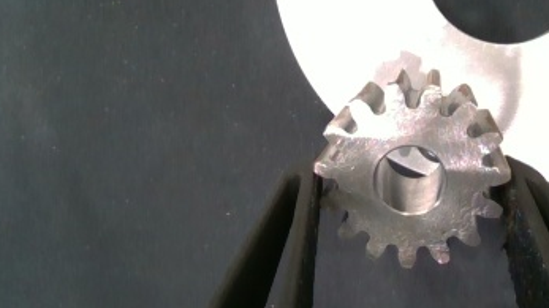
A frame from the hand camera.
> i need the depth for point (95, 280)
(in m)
0.190
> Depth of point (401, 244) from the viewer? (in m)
0.115
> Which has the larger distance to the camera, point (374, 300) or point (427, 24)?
point (374, 300)
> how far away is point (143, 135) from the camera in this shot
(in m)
0.177
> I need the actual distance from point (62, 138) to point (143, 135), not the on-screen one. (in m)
0.027
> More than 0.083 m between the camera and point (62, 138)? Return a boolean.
true
